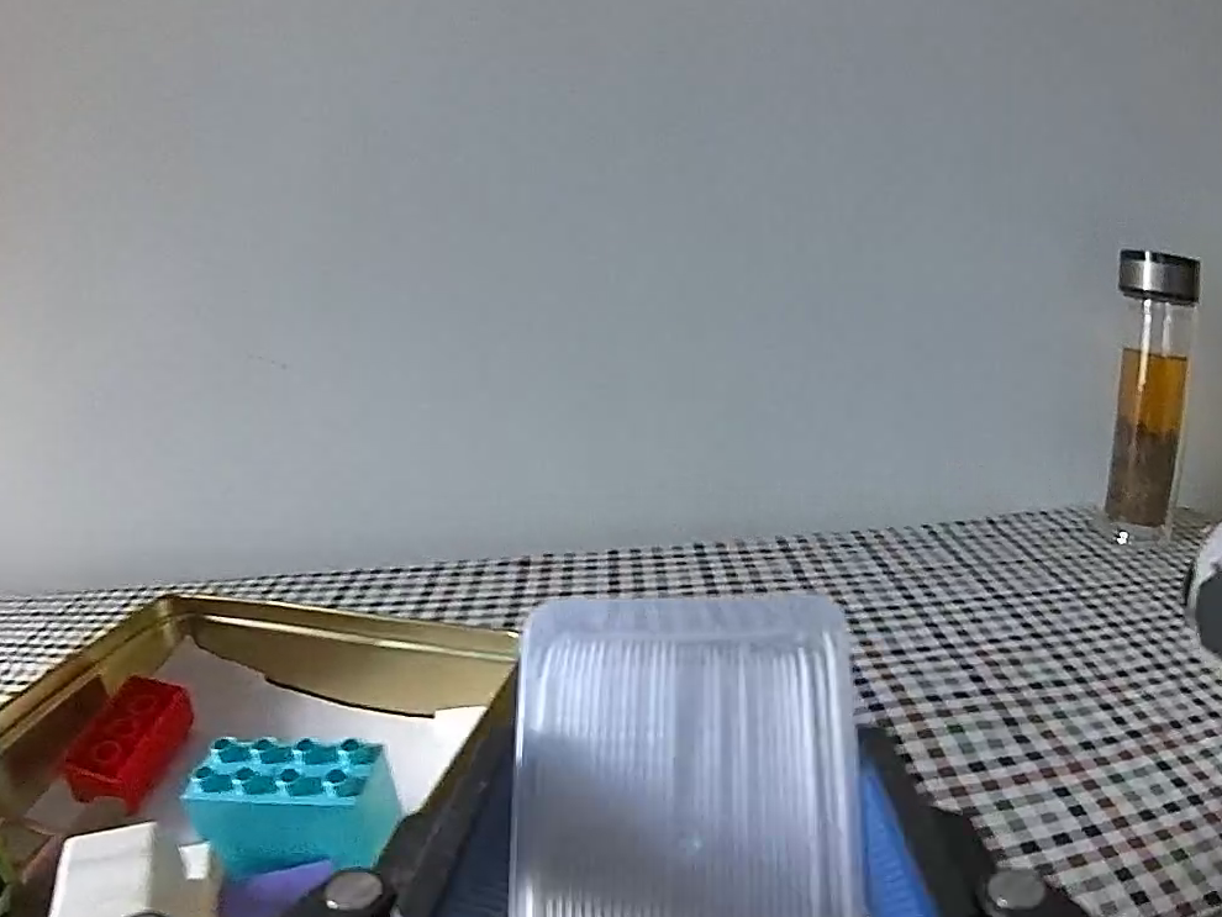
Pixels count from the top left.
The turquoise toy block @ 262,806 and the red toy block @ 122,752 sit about nine centimetres from each other.
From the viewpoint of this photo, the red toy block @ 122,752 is twenty-two centimetres away.
